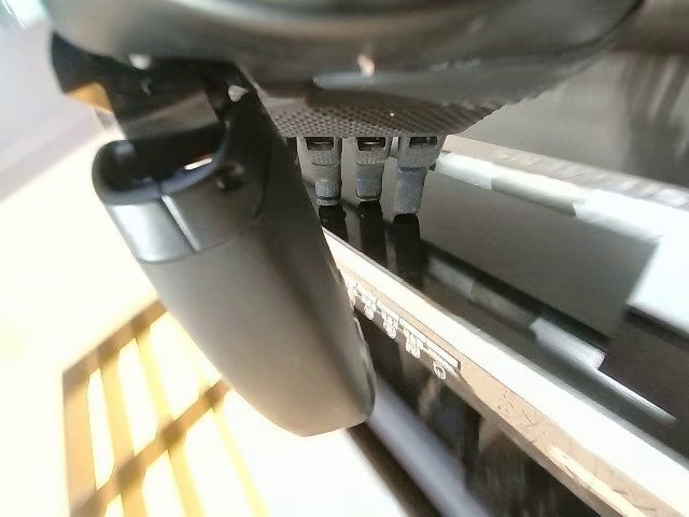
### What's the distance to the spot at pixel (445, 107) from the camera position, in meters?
0.072 m

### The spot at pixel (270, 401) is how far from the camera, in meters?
0.092 m

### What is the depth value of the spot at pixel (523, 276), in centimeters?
16.1 cm

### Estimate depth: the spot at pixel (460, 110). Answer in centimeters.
7.5 cm

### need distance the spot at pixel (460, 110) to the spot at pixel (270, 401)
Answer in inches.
3.5 in

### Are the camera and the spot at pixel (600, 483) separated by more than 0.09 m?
yes

